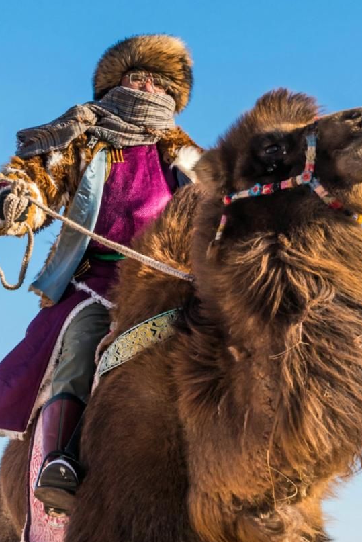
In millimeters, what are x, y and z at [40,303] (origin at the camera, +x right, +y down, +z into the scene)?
(-664, 153, 6050)

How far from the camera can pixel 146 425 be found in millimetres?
4828

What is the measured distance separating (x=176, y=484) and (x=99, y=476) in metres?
0.35

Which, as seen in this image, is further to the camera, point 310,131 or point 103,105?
point 103,105

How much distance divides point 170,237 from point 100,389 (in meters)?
0.71

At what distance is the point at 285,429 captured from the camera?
4.33 meters

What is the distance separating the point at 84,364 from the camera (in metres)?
5.48

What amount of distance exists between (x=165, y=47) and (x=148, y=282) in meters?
1.52

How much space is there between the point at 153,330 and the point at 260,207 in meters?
0.69

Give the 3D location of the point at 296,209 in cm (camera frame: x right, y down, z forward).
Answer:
(41, -22, 458)

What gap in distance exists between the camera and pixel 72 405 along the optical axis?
212 inches

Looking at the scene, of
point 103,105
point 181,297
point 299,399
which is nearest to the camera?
point 299,399

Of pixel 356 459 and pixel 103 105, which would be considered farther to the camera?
pixel 103 105

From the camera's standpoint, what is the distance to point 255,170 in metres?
4.68

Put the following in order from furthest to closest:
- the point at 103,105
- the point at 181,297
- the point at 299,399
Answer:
the point at 103,105 > the point at 181,297 > the point at 299,399

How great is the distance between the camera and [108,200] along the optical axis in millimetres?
6047

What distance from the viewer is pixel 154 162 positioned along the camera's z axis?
6.14 meters

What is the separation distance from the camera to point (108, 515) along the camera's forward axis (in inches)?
188

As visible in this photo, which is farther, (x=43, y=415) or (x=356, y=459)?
(x=43, y=415)

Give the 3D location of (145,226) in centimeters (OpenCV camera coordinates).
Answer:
(-15, -19, 555)

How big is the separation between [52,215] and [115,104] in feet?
2.60

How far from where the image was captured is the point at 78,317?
5664mm

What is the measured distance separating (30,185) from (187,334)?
1129 millimetres
